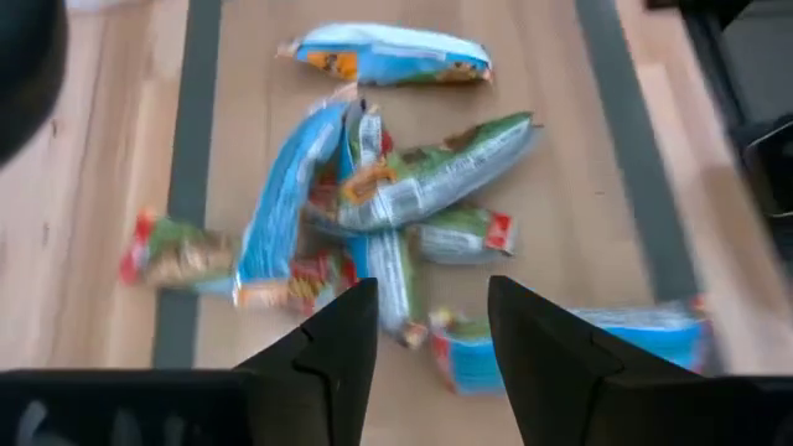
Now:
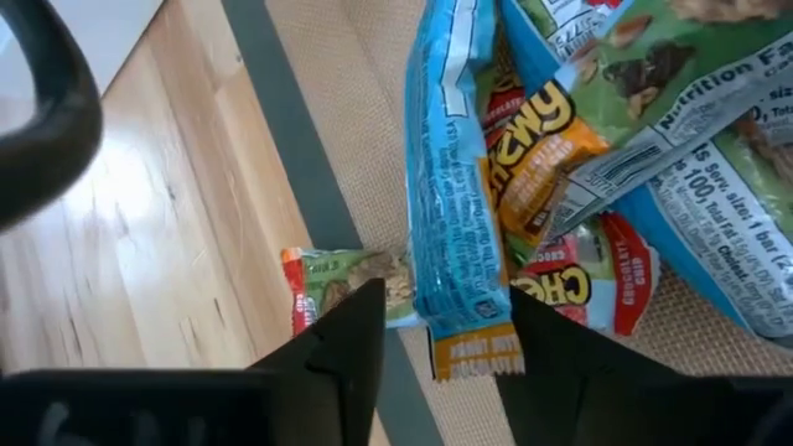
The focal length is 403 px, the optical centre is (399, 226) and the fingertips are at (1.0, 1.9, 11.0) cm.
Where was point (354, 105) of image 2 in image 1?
[245, 137]
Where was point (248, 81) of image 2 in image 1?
[177, 89]
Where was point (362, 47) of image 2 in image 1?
[267, 107]
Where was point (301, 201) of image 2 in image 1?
[173, 182]
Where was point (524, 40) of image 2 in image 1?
[345, 159]
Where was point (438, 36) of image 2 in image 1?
[306, 141]
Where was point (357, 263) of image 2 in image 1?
[194, 233]
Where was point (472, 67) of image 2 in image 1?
[316, 163]
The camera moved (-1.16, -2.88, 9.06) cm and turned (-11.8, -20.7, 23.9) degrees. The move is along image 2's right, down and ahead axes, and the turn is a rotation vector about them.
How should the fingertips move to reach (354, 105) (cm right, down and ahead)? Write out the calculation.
In image 1: (245, 137)
Lens distortion: small
With the camera's turn undone = (245, 137) rotated by (11.8, 20.7, -23.9) degrees = (352, 98)
Disparity in y = 98 - 105 = -7 px, too small to triangulate
Depth ≈ 17.3 cm
Right of the camera = (x - centre x) * depth / focal length = (354 - 399) * 17.3 / 403 = -1.9 cm
Down from the camera = (y - centre y) * depth / focal length = (105 - 226) * 17.3 / 403 = -5.2 cm
Offset = (right, down, depth) - fingertips = (-1.9, -5.2, 17.3) - (1.0, 1.9, 11.0) = (-2.9, -7.1, 6.3) cm
Between the fingers? no
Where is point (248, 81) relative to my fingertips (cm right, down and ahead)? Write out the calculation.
In image 1: (177, 89)
Lens distortion: small, but the shift is too small to rely on once the turn is undone
Depth ≈ 20.3 cm
Right of the camera = (x - centre x) * depth / focal length = (248 - 399) * 20.3 / 403 = -7.6 cm
Down from the camera = (y - centre y) * depth / focal length = (81 - 226) * 20.3 / 403 = -7.3 cm
Offset = (right, down, depth) - fingertips = (-7.6, -7.3, 20.3) - (1.0, 1.9, 11.0) = (-8.6, -9.2, 9.3) cm
Between the fingers? no
